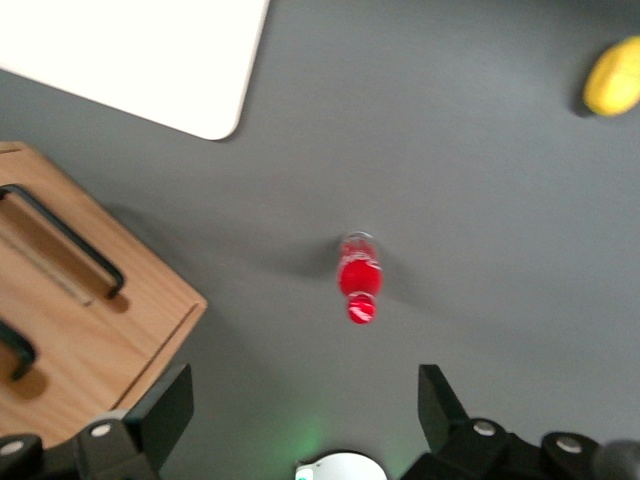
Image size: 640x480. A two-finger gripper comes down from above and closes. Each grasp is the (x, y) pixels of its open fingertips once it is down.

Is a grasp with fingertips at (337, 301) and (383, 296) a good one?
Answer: Yes

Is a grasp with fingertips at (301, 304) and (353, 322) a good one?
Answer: No

